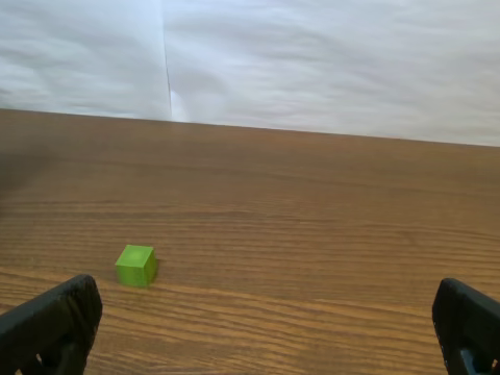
How far forward until the jaws are level with the green cube in mm? -> Around 161 mm
Which direction, left or right, aligns the end effector with the green cube? -> Left
